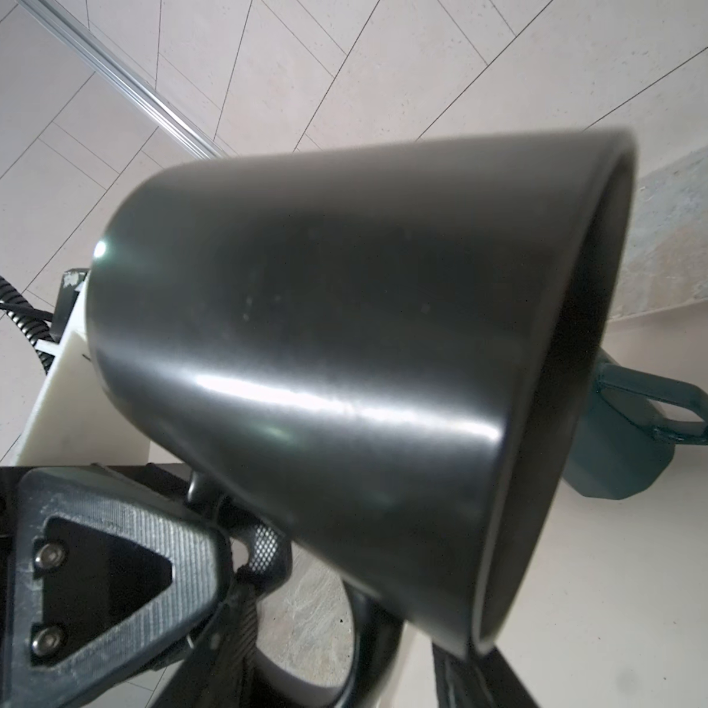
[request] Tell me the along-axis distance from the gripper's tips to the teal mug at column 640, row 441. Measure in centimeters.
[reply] 15.4 centimeters forward.
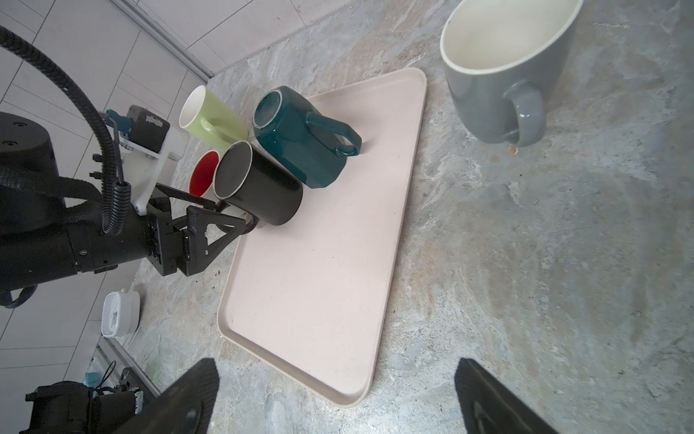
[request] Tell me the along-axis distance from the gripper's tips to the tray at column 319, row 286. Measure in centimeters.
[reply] 19.0 centimeters forward.
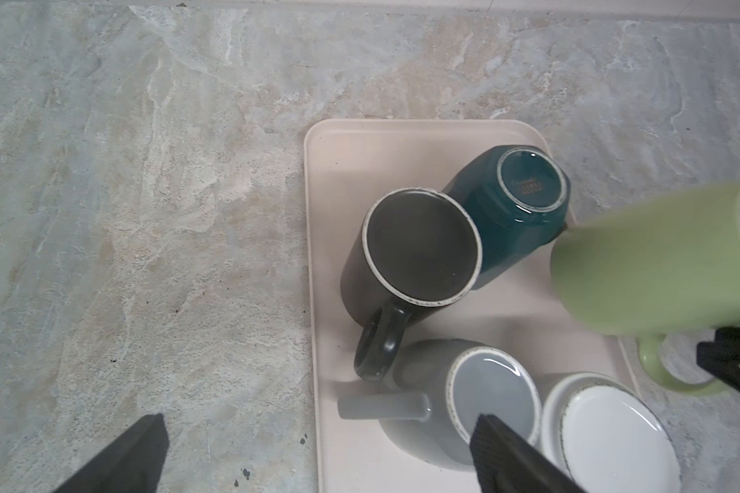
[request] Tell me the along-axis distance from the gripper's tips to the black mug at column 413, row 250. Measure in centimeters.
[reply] 11.8 centimeters forward.
